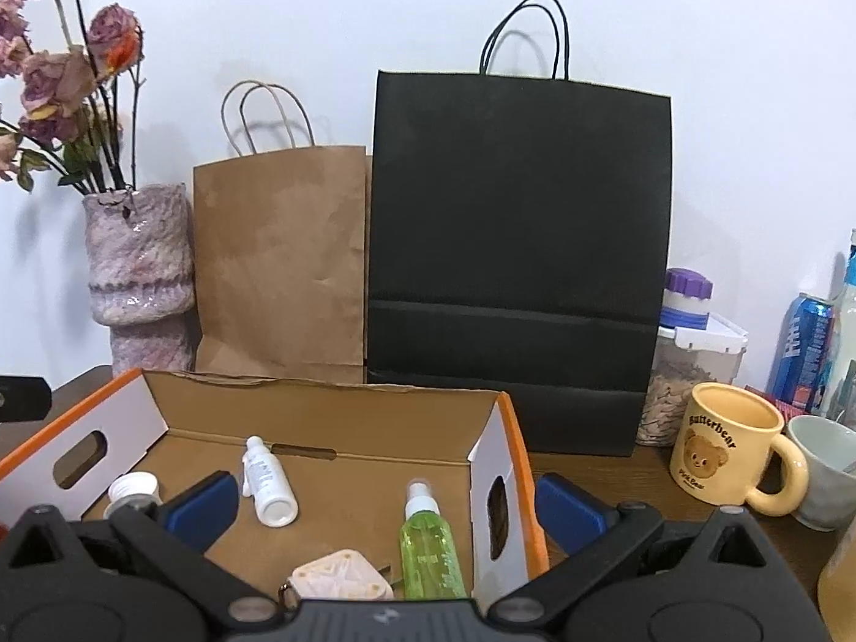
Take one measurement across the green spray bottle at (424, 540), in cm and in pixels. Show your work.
Real size ≈ 3.2 cm
Edge pixels: (399, 543), (453, 538)
Apparent size = √((453 - 399)² + (543 - 538)²) = 54 px
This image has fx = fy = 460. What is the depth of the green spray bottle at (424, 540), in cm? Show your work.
Depth = focal length · real size / apparent size = 460 · 3.2 / 54 = 27.3 cm
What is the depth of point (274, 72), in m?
0.431
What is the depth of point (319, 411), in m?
0.379
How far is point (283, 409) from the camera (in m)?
0.383
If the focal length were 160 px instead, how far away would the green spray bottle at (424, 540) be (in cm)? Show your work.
Depth = focal length · real size / apparent size = 160 · 3.2 / 54 = 9.5 cm
